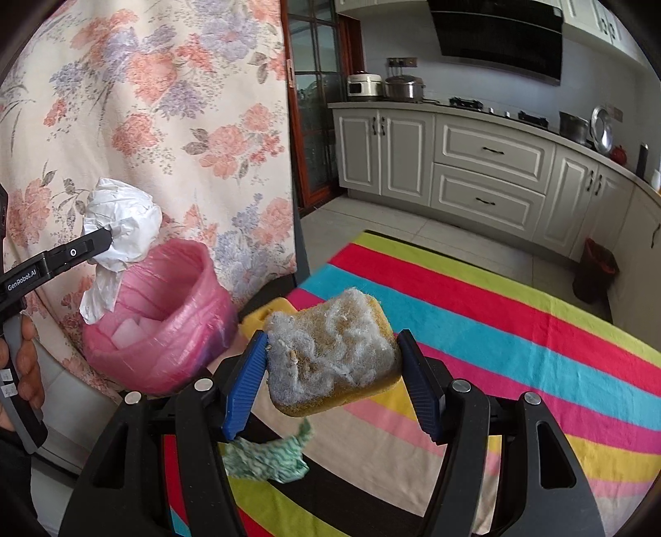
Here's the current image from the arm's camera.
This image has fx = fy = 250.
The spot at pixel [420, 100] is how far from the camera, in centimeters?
About 147.5 centimeters.

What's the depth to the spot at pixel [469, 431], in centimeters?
Its depth is about 5.2 centimeters.

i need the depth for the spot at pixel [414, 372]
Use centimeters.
Its depth is about 9.0 centimeters.

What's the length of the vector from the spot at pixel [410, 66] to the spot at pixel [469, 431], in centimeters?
I'd say 228.0 centimeters.

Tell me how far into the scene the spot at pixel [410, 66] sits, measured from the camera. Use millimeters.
Maybe 1466 millimeters.

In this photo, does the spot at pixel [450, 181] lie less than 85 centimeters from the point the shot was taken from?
No

